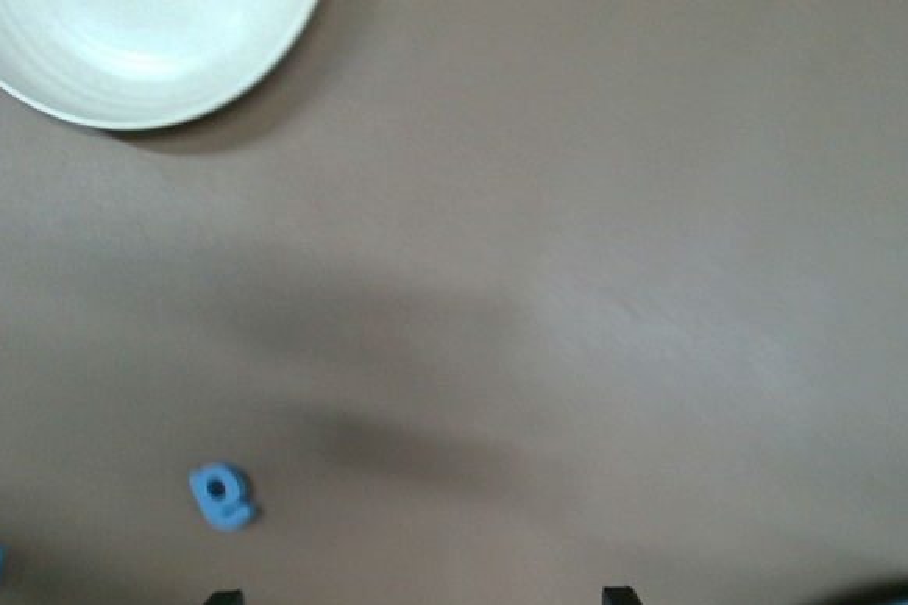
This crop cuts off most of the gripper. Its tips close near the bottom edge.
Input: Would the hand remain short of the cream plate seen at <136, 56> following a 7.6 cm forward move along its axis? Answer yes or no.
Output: Yes.
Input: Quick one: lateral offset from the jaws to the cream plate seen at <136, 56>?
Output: 14.5 cm to the left.
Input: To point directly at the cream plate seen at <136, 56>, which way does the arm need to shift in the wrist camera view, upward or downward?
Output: Up.
